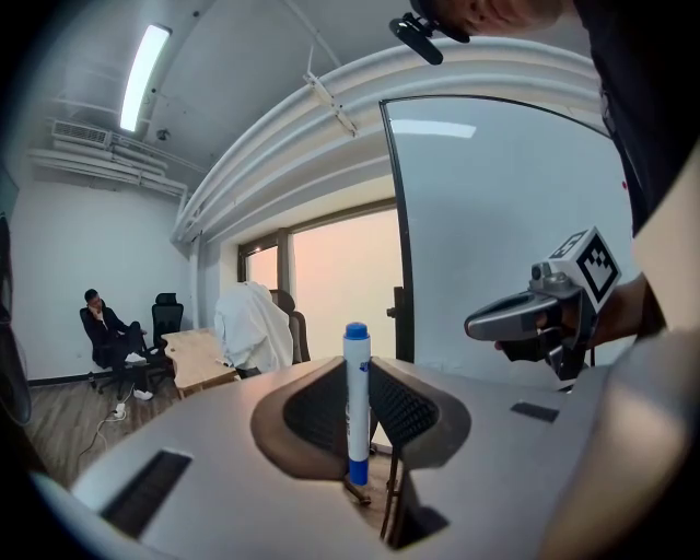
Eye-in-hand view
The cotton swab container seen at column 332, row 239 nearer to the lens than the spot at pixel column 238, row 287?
Not in frame
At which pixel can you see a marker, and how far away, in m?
column 357, row 404, 0.095m
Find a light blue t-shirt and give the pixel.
Not visible
